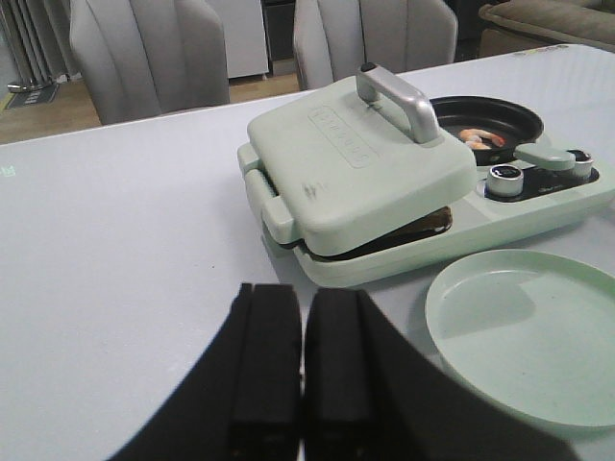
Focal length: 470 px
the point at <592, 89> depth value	834 millimetres
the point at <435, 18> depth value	1319 millimetres
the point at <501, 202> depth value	458 millimetres
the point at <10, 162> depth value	753 millimetres
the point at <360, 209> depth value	389 millimetres
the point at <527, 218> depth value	449 millimetres
